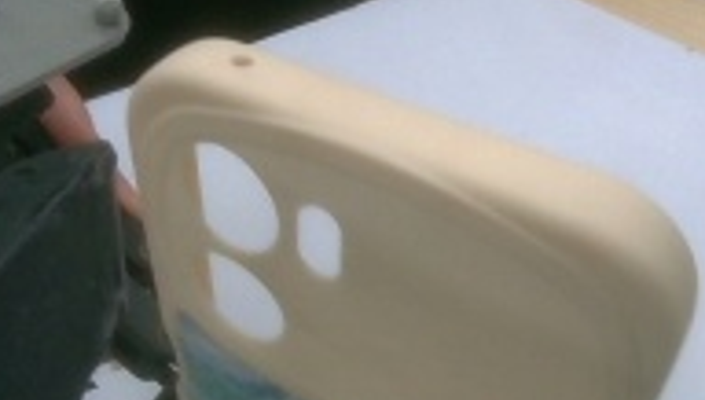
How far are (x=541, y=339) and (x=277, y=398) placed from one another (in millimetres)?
58

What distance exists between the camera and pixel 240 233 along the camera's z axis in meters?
0.38

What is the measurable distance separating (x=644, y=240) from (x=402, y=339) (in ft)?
0.13

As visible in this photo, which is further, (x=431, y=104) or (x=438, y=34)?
(x=438, y=34)

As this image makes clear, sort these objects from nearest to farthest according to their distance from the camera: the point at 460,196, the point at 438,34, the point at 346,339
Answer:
the point at 460,196 < the point at 346,339 < the point at 438,34

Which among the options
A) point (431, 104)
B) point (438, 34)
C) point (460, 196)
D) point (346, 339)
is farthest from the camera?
point (438, 34)

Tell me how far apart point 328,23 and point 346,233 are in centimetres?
46.2

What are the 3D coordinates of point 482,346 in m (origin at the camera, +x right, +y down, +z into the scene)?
(0.017, 0.019, 0.106)

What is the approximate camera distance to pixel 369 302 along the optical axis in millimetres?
112

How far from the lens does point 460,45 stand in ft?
1.65

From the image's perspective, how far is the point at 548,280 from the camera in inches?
3.59

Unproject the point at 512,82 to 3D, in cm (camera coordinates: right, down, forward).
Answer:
(9.4, -6.9, 46.1)

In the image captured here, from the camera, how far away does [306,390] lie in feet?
0.44

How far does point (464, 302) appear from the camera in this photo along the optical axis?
102 millimetres

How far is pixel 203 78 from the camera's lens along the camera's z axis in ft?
0.34

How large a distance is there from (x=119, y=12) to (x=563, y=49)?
377 millimetres

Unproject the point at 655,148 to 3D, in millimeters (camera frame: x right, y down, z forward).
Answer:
(153, -26, 397)

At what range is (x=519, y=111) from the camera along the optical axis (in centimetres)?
43.8

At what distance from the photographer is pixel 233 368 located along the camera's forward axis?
143 mm

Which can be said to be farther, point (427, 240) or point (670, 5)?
point (670, 5)

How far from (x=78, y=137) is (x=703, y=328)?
0.24 meters

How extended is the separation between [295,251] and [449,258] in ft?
0.08
